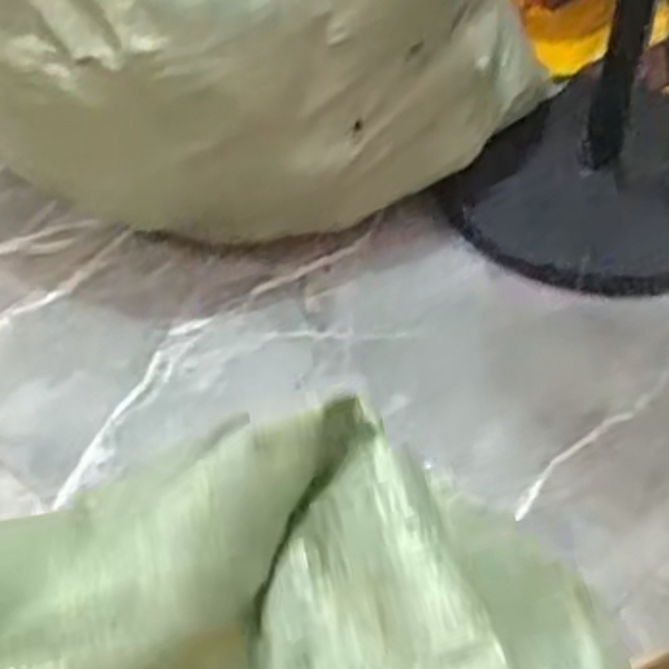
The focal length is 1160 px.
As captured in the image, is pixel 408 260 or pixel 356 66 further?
pixel 408 260

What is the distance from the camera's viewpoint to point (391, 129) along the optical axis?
57.43 inches

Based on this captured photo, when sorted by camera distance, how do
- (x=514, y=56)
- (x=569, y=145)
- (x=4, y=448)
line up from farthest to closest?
(x=569, y=145) → (x=514, y=56) → (x=4, y=448)

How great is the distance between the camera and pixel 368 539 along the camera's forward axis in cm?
63.9

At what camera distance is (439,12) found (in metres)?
1.40

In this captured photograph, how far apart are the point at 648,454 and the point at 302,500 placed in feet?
2.56

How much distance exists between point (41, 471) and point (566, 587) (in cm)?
76.9

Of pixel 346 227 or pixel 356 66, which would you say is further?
pixel 346 227

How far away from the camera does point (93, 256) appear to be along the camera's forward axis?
154.4 cm

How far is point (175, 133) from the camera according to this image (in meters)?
1.39

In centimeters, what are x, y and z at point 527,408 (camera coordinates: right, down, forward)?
(22.3, 8.6, 140.0)

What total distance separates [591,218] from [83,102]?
703mm

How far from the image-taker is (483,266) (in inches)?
61.39

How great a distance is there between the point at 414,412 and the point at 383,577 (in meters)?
0.77

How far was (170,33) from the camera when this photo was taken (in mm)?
1279

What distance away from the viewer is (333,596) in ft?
2.05

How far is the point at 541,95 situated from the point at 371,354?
0.43 metres

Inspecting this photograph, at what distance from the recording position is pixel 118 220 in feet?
5.11

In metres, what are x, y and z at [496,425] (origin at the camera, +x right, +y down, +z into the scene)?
(0.185, 0.106, 1.384)

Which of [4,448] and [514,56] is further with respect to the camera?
[514,56]

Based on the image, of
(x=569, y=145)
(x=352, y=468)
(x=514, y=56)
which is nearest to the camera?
(x=352, y=468)

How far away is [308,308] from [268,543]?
86.5cm

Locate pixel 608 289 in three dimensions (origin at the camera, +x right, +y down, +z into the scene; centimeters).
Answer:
(34.0, -5.7, 151.8)
